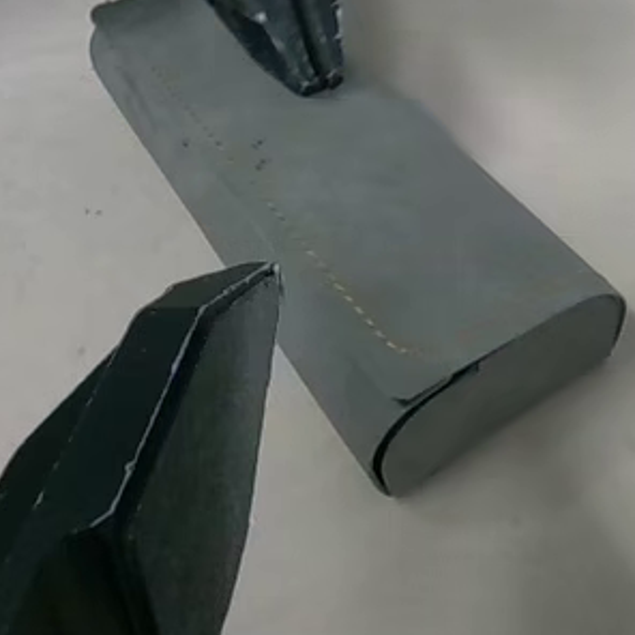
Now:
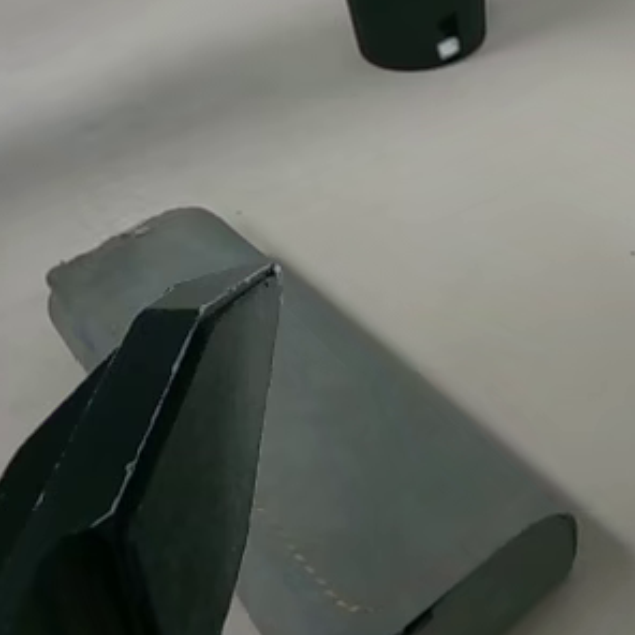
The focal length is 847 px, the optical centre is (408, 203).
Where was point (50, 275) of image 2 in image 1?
[95, 12]
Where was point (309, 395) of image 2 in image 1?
[365, 156]
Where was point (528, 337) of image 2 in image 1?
[582, 141]
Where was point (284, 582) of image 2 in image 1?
[332, 320]
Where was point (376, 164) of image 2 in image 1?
out of view
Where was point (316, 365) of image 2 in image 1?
[373, 129]
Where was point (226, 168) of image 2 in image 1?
out of view
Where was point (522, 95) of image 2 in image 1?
out of view
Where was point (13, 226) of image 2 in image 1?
out of view
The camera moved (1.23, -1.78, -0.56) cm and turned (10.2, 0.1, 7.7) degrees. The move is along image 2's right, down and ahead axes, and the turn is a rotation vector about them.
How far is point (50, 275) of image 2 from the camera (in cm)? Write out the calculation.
Same point in image 1: (95, 12)
Lens distortion: small
Corrected for the turn = (95, 12) rotated by (-10.2, -0.1, -7.7) degrees = (87, 208)
Shift in y = 208 - 275 = -67 px
Pixels from centre = 208 - 203 = 5 px
Depth = (focal length × move down - pixels from centre × move ahead) / shift = (847 × (-1.78) - 5 × (-0.56)) / (-67) = (-1507.66 - (-2.8)) / (-67) = -1504.86 / (-67) = 22.5 cm
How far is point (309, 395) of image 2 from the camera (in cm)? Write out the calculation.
Same point in image 1: (365, 156)
Lens distortion: small
Corrected for the turn = (365, 156) rotated by (-10.2, -0.1, -7.7) degrees = (367, 313)
Shift in y = 313 - 395 = -82 px
Pixels from centre = 313 - 203 = 110 px
Depth = (focal length × move down - pixels from centre × move ahead) / shift = (847 × (-1.78) - 110 × (-0.56)) / (-82) = (-1507.66 - (-61.6)) / (-82) = -1446.06 / (-82) = 17.6 cm
